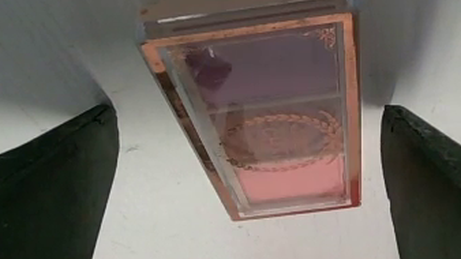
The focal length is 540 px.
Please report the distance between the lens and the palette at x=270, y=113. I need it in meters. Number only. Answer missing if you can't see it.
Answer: 0.135
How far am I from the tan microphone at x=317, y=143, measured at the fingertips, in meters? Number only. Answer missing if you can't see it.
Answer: missing
